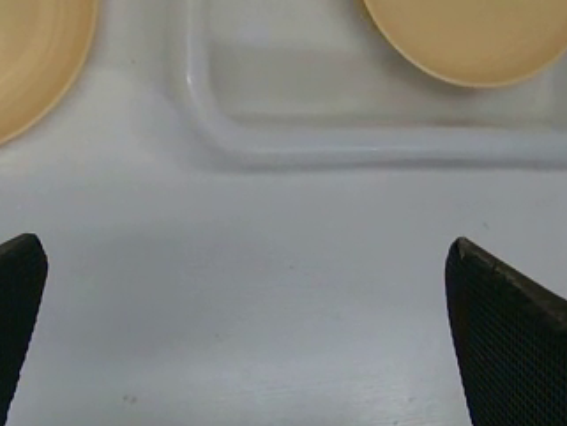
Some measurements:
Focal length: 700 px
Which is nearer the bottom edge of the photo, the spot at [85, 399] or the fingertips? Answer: the spot at [85, 399]
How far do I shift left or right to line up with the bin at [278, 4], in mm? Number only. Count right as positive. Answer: 10
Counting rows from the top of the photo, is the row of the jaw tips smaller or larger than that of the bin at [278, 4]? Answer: larger
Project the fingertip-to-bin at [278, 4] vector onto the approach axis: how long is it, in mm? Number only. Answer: 316
